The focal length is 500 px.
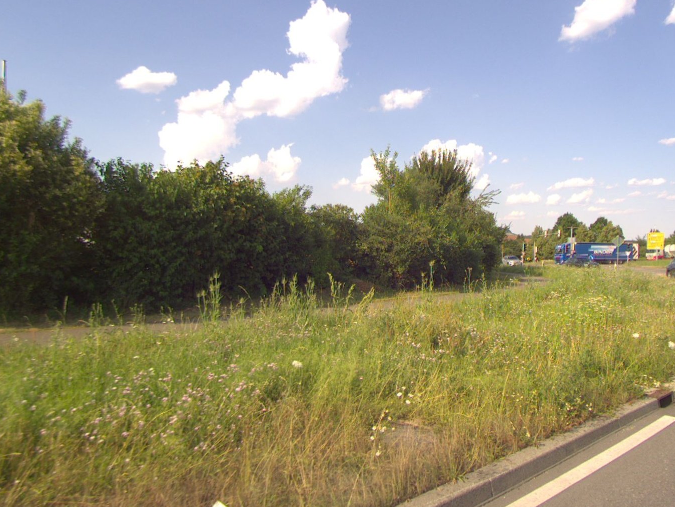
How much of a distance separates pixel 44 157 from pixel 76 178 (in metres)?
0.58

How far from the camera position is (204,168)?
1221 cm

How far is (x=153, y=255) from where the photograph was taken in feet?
34.3

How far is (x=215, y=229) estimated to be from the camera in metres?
11.7

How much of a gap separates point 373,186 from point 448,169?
46.4 feet

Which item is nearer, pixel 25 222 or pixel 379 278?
pixel 25 222

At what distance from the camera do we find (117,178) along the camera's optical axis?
10.2 meters

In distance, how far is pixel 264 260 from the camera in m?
13.2

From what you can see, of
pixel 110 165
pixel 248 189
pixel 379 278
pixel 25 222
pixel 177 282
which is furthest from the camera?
pixel 379 278

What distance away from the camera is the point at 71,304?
1021 cm

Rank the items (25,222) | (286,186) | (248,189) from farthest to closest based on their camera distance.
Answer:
(286,186), (248,189), (25,222)

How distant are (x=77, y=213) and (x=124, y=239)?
1.37m

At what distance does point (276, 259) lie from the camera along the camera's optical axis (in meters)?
13.2

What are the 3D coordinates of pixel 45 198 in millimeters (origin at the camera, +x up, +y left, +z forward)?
(909, 4999, 8802)

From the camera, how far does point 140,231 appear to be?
10150 mm

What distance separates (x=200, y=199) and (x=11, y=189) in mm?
3390

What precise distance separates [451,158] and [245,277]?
92.9 ft

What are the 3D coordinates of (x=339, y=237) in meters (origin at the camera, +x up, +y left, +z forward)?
(0.52, -0.07, 17.45)

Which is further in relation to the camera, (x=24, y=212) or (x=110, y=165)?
(x=110, y=165)

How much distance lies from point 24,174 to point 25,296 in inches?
91.8

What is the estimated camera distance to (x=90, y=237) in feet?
32.8

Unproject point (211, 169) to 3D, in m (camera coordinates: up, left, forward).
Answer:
(1.95, 2.98, 12.09)

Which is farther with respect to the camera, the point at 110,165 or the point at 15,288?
the point at 110,165
